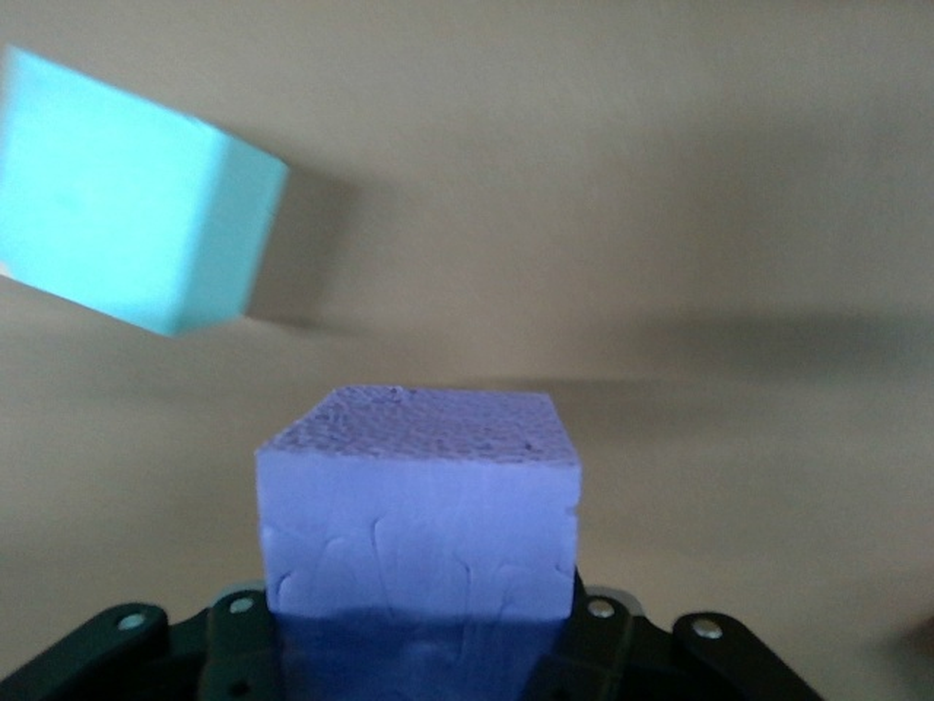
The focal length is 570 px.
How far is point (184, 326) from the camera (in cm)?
17.0
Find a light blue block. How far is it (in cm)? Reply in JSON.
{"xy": [137, 211], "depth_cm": 15.5}
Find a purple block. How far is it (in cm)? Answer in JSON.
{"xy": [413, 504], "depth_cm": 10.3}
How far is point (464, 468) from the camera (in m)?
0.101
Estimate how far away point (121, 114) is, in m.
0.151
